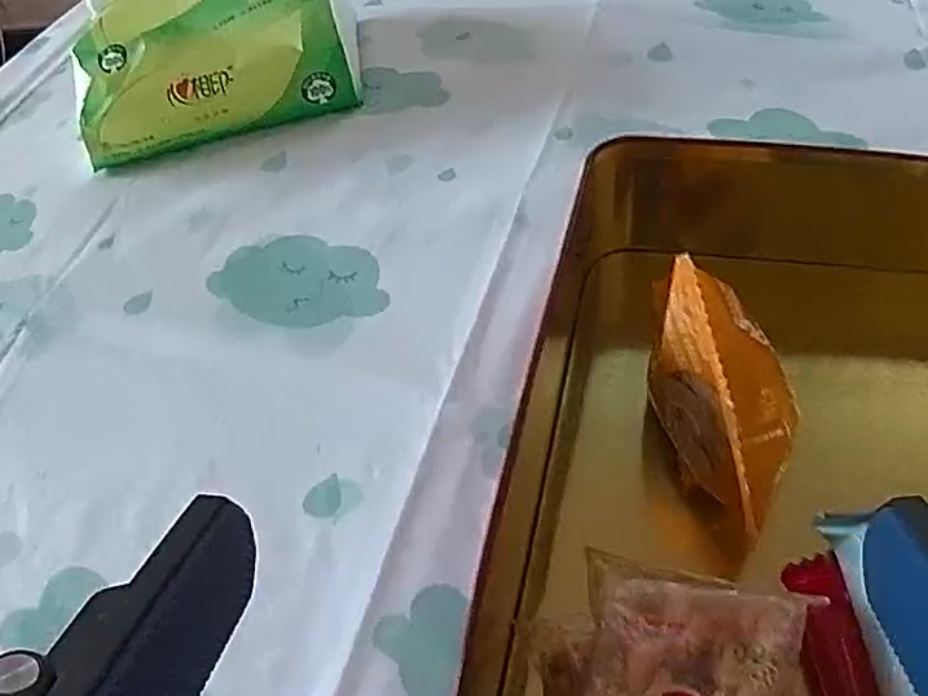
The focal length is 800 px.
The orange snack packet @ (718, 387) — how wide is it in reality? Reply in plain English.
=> About 3.4 cm, judging by the image.
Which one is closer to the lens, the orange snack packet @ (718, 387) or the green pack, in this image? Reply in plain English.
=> The closer one is the orange snack packet.
